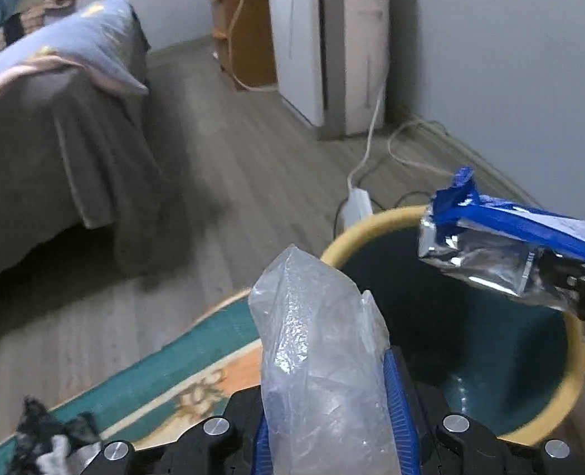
Input: What distance separates the spot at pixel 110,239 from the camera?
Options: 18 cm | 49 cm | 30 cm | 80 cm
Output: 80 cm
Input: depth from camera for the spot at pixel 466,309
Options: 39 cm | 85 cm
Output: 39 cm
Input: I'm wondering how far the spot at pixel 110,239 is from the spot at pixel 169,255.
Options: 34 cm | 21 cm
Output: 21 cm
